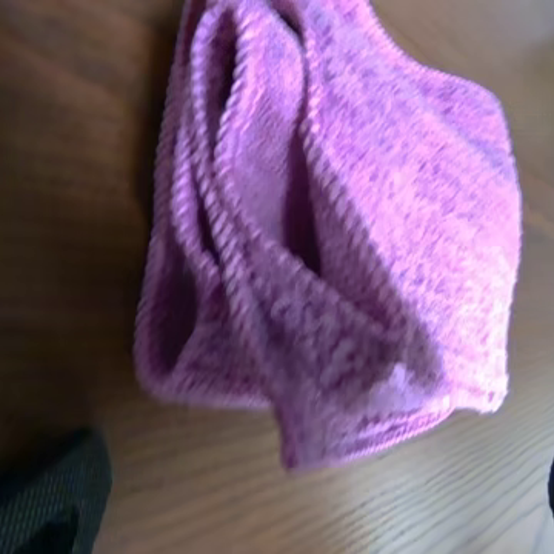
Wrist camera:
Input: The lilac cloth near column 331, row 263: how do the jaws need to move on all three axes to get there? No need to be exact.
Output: Right 0 cm, up 4 cm, forward 1 cm.
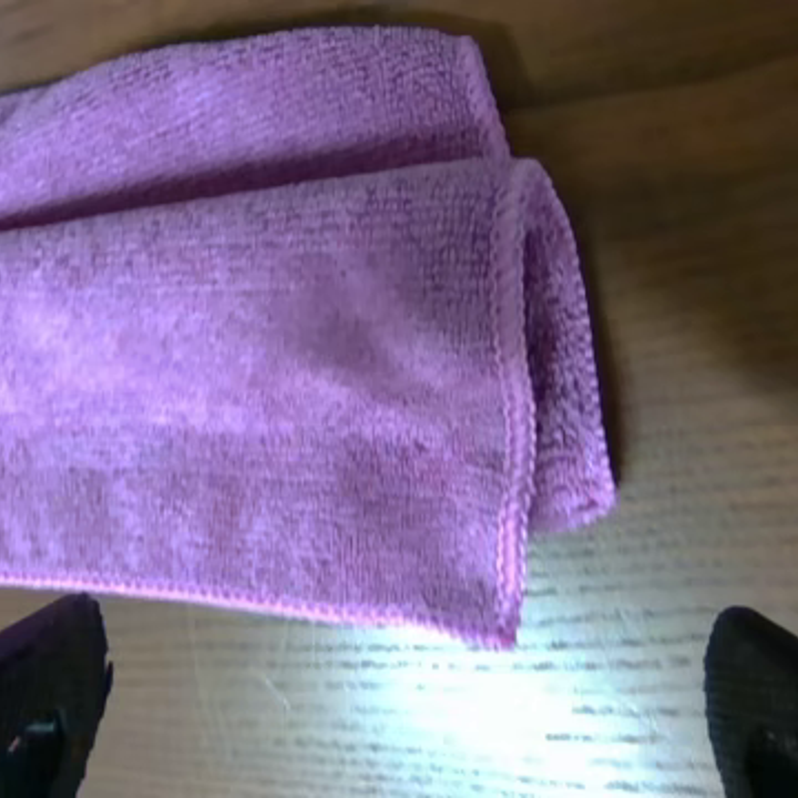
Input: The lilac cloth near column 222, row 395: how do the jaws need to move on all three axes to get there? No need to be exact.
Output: Left 4 cm, up 1 cm, forward 6 cm.
